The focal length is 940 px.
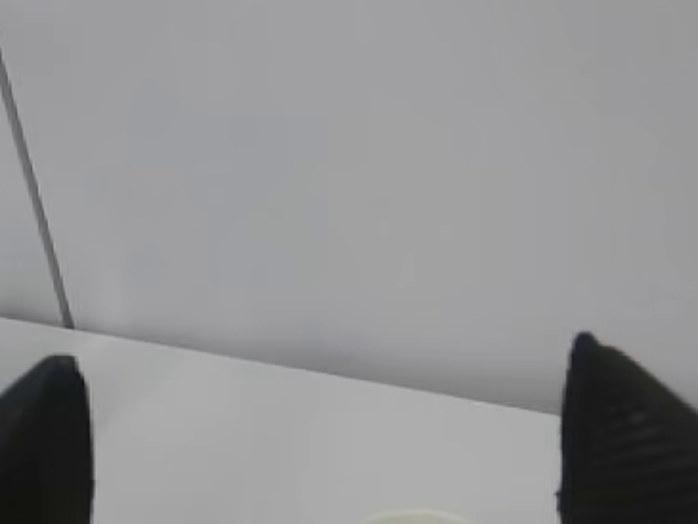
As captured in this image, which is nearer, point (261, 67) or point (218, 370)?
point (261, 67)

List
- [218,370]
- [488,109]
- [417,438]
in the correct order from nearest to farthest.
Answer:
[488,109], [417,438], [218,370]

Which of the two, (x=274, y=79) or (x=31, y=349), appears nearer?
(x=274, y=79)

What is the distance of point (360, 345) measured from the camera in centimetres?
51.8

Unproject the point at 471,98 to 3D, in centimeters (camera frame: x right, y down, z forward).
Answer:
(5.4, -7.3, 41.5)

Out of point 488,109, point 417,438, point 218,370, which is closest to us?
point 488,109

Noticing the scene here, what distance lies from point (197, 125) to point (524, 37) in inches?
7.05

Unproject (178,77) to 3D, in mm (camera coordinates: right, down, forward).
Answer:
(-86, -94, 471)

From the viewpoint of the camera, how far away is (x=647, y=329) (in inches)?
17.47

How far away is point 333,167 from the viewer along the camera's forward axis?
463mm

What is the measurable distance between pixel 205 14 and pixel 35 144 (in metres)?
0.152

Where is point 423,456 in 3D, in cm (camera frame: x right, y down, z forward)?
(3.5, 9.2, 45.1)

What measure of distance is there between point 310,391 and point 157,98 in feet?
0.572

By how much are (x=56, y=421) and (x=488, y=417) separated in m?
0.382

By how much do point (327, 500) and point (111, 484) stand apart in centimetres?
10.9

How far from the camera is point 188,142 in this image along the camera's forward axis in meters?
0.491

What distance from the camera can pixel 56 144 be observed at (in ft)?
1.734

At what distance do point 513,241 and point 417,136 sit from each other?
6.8 centimetres

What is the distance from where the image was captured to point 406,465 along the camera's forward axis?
44.8 centimetres

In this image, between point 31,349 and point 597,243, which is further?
point 31,349

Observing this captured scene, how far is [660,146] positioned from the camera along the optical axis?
0.394m

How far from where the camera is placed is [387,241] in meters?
0.474

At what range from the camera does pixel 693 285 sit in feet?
1.384
